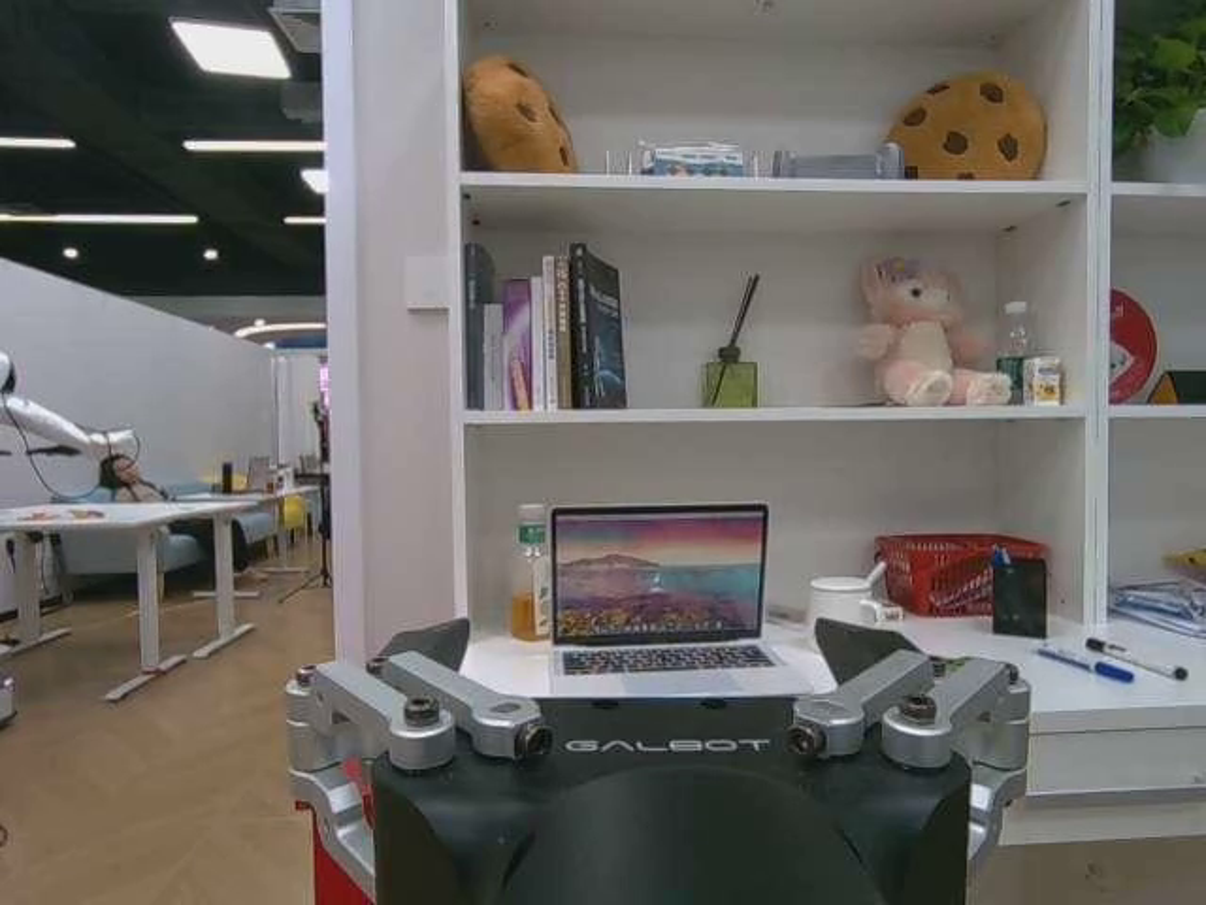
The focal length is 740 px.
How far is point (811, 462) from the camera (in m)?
1.314
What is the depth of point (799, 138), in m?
1.283
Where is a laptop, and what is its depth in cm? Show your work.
Position in the image: (654, 583)
Edge pixels: (553, 604), (762, 599)
Span in the image = sqrt((762 - 553)**2 + (604 - 599)**2) = 209 px
True span ~ 28.6 cm
Depth = focal length * true span / span in the image = 740 * 28.6 / 209 = 101.3 cm
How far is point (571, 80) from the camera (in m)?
1.246
